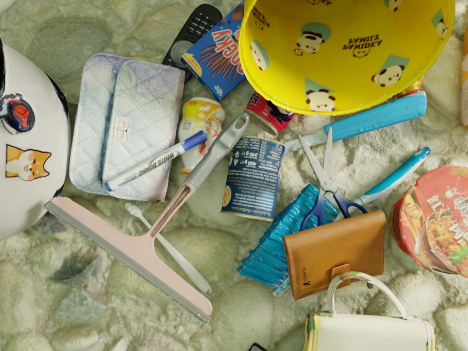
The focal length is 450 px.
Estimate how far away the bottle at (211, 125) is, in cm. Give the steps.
Edge pixels: (206, 97), (189, 173)
Real size across the view ~ 11.2 cm
Size in pixels = sqrt((206 - 189)**2 + (173 - 97)**2) = 78 px
Distance from the camera = focal length * real size / size in pixels = 450 * 11.2 / 78 = 64.6 cm
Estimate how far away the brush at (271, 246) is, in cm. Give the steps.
Edge pixels: (272, 293), (428, 147)
Real size across the view ~ 30.3 cm
Size in pixels = sqrt((428 - 272)**2 + (293 - 147)**2) = 214 px
Distance from the camera = focal length * real size / size in pixels = 450 * 30.3 / 214 = 63.7 cm
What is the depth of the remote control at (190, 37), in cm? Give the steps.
Edge pixels: (212, 5), (177, 68)
Real size across the view ~ 10.9 cm
Size in pixels = sqrt((212 - 177)**2 + (68 - 5)**2) = 72 px
Distance from the camera = focal length * real size / size in pixels = 450 * 10.9 / 72 = 68.1 cm
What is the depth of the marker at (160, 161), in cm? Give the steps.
Edge pixels: (106, 188), (205, 134)
Real size across the view ~ 15.0 cm
Size in pixels = sqrt((205 - 106)**2 + (188 - 134)**2) = 113 px
Distance from the camera = focal length * real size / size in pixels = 450 * 15.0 / 113 = 59.7 cm
